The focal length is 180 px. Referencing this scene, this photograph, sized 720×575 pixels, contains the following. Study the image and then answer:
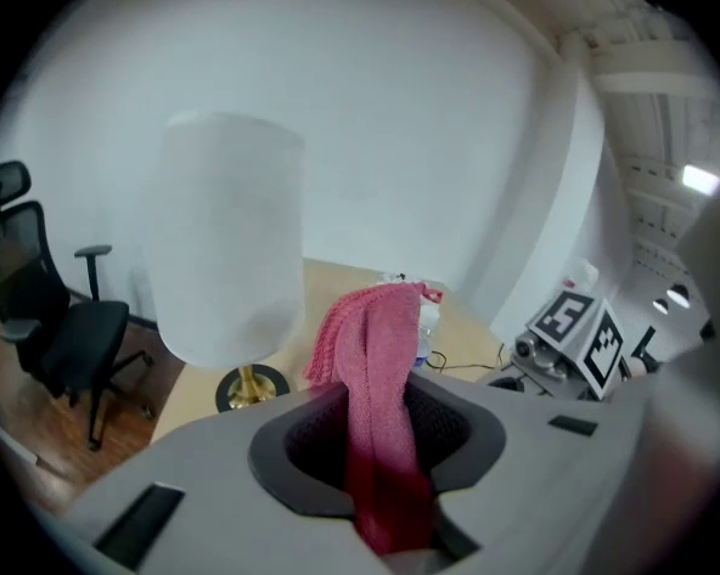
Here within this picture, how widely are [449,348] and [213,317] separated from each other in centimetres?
61.7

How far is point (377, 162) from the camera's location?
2.330 ft

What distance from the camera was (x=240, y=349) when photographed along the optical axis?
126 millimetres

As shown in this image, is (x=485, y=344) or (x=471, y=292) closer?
(x=485, y=344)

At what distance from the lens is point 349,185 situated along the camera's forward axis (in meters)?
0.748

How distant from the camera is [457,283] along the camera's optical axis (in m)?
1.115

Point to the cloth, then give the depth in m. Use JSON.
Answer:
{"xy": [373, 373], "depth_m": 0.093}

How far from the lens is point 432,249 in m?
0.966

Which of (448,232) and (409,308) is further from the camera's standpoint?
(448,232)

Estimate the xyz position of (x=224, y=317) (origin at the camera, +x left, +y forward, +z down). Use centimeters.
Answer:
(9.5, 11.3, 2.2)

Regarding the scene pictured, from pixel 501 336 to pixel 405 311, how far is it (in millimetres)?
1450

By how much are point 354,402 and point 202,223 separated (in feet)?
0.448

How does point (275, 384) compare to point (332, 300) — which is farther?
point (332, 300)

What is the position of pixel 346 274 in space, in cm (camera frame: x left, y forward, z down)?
(6.6, 85.5, -6.3)

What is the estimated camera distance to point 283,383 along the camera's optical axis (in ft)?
1.020

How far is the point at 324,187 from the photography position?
73.8 centimetres

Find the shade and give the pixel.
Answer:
(228, 235)

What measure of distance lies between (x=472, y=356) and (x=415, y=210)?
69.9 centimetres

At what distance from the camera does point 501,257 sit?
0.973 m
